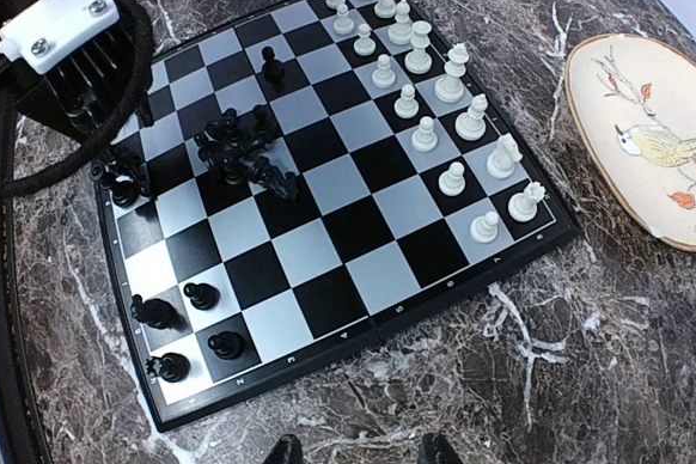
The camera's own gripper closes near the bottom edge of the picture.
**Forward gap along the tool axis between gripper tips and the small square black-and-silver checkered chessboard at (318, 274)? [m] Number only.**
0.136

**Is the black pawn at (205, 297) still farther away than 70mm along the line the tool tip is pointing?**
Yes.

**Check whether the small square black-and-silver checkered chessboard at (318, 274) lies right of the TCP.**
No.

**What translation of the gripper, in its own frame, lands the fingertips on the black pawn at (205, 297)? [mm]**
left: 87; down: 33; forward: 121

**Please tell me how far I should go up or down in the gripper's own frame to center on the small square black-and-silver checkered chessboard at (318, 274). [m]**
down: 0.026

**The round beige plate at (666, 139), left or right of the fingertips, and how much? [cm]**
right: 24.4

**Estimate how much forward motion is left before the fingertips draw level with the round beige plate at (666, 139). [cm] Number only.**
20.7

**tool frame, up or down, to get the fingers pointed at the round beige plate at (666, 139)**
up

